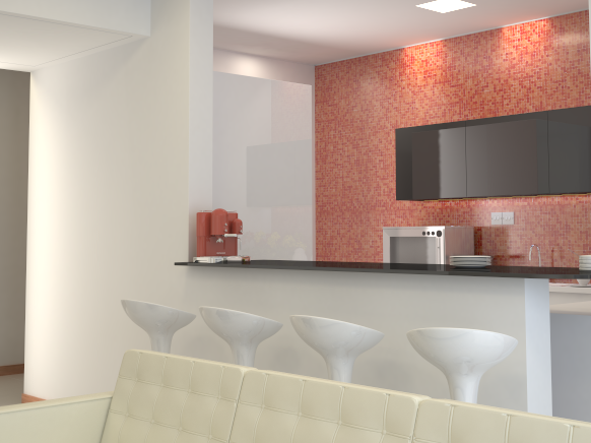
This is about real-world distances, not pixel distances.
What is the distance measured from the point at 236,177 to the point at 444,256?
222 centimetres

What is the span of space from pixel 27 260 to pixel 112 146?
158 cm

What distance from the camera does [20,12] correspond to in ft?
18.3

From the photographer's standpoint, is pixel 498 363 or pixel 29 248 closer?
pixel 498 363

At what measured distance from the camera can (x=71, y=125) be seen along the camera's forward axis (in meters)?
7.04

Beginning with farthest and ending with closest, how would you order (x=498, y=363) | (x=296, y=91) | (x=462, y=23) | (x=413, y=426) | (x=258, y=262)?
1. (x=462, y=23)
2. (x=296, y=91)
3. (x=258, y=262)
4. (x=498, y=363)
5. (x=413, y=426)

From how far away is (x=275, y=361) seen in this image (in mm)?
5181

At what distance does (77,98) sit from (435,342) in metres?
4.32

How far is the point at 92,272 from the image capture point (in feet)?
22.2

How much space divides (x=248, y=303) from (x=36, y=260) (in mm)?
2781

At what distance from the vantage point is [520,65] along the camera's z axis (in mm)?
7590

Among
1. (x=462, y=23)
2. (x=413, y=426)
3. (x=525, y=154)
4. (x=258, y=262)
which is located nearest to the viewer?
(x=413, y=426)

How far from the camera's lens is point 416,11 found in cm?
723

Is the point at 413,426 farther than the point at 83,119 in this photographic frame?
No

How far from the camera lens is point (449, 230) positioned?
767cm

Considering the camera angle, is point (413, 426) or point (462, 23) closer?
point (413, 426)

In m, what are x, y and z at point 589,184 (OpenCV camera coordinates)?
(2.22, -0.28, 6.72)

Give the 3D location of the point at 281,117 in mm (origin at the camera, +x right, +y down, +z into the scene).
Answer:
(-101, -770, 6611)

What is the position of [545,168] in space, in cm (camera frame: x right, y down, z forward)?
(197, -42, 701)

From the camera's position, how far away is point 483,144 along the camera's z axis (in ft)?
24.5

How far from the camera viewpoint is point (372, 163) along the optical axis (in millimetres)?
8901

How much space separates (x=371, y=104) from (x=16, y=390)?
4.27 metres

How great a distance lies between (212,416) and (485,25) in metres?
5.49
